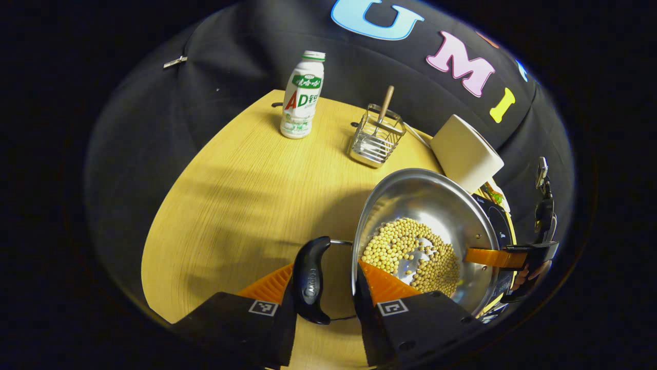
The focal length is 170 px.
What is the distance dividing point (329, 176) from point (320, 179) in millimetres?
19

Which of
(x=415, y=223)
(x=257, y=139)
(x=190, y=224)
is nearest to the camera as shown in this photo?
(x=190, y=224)

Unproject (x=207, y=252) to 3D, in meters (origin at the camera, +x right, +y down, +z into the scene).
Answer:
(-0.140, 0.084, 0.139)

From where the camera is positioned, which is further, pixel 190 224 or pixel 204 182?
pixel 204 182

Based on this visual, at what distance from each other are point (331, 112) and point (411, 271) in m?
0.460

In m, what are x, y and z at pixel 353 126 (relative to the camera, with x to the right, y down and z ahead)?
(0.067, -0.184, 0.400)

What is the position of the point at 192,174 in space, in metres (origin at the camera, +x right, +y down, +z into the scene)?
(-0.209, -0.025, 0.190)

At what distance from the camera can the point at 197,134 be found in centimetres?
51.8

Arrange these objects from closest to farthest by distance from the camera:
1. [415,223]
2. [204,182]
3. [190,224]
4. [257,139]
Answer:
[190,224] < [204,182] < [415,223] < [257,139]

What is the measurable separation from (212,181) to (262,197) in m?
0.084

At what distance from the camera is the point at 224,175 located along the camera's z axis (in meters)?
0.209

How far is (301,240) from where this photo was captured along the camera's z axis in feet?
0.617

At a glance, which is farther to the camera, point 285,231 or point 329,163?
point 329,163

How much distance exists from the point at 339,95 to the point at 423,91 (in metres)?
0.354

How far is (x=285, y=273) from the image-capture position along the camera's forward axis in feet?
0.351

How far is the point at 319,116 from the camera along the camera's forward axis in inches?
15.34

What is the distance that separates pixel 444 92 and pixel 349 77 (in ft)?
1.376

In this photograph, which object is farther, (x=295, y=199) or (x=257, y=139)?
(x=257, y=139)

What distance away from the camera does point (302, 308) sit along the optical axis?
0.075m

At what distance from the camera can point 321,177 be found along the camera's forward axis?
0.260m

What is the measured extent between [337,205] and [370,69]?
574 millimetres

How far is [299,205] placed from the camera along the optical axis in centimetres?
21.7

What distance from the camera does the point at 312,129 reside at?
341 millimetres
